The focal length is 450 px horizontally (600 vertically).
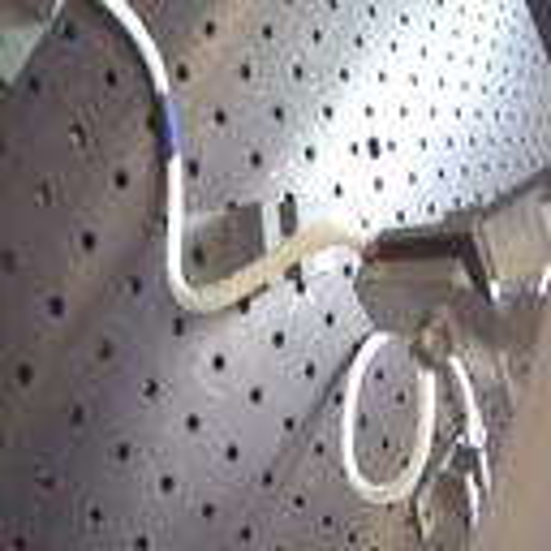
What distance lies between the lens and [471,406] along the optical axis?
30.0 cm

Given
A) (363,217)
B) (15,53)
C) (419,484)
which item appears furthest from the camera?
(419,484)

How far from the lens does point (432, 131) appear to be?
30.8cm

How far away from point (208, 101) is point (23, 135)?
8.7 cm

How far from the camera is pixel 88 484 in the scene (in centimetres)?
17.4

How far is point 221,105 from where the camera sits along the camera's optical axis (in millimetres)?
212

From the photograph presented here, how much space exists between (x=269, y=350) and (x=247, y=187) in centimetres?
6.2

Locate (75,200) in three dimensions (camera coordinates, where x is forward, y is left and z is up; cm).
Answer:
(17.3, 8.4, 2.4)

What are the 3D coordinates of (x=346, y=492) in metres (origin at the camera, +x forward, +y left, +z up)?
(0.256, -0.040, -0.096)

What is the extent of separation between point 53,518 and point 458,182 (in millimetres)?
311

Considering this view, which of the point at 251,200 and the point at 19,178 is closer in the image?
the point at 19,178

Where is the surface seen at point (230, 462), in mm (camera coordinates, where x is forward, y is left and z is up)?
(213, 24, -67)

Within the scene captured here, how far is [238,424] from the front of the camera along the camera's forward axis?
216 mm

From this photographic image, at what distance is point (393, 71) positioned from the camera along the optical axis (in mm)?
285

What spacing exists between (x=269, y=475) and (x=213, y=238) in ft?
0.320

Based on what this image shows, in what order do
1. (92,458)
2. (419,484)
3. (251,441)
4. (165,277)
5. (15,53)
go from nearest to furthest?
(15,53) → (92,458) → (165,277) → (251,441) → (419,484)

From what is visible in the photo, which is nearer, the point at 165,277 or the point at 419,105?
the point at 165,277

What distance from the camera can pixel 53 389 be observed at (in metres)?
0.167

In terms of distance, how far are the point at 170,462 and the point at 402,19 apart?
0.267 meters

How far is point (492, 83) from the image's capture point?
367mm

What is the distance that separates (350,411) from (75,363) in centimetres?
14.6

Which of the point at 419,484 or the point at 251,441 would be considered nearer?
the point at 251,441

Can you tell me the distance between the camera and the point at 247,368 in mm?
219
